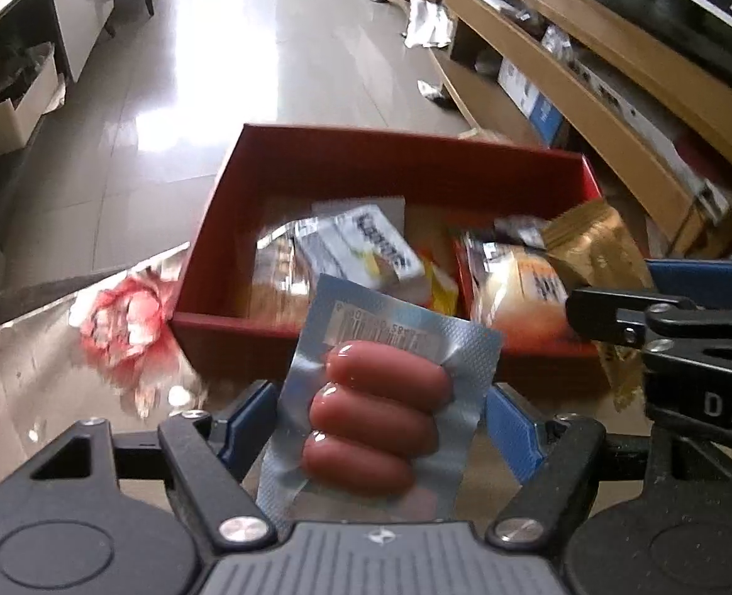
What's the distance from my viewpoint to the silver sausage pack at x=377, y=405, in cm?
Looks like 14.1 centimeters.
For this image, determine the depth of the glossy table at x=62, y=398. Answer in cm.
Around 26.4 centimeters.
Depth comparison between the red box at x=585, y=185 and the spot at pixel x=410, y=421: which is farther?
Looks like the red box at x=585, y=185.
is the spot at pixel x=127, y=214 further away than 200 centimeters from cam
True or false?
False
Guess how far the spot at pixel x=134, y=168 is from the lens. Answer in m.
Around 0.808 meters.
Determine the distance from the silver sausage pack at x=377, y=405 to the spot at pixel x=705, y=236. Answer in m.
Best guess: 0.476 meters.
